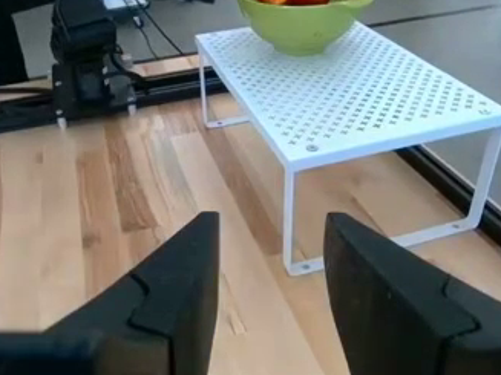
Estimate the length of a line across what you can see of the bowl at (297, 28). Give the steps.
Real size ≈ 12.8 cm
Edge pixels: (240, 11), (358, 14)
Size in the image = √((358 - 240)² + (14 - 11)²) = 118 px
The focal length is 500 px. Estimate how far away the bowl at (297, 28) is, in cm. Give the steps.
Depth = focal length · real size / size in the image = 500 · 12.8 / 118 = 54.2 cm
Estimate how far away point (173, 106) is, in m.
0.784
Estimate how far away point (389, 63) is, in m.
0.551
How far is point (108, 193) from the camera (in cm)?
60.1
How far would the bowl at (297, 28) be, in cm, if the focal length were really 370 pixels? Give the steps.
Depth = focal length · real size / size in the image = 370 · 12.8 / 118 = 40.1 cm
